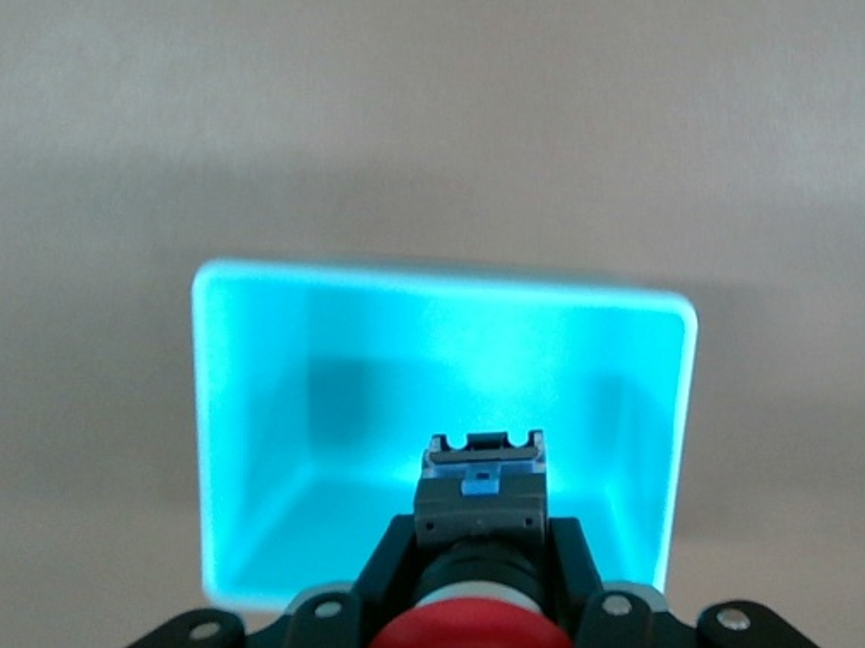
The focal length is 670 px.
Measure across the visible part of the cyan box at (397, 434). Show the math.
Actual span ≈ 14.0 cm
Opposite edges: (199, 434), (682, 434)
Span in pixels = 682 - 199 = 483 px
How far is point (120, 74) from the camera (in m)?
0.239
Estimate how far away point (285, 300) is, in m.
0.236
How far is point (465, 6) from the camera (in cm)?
23.4
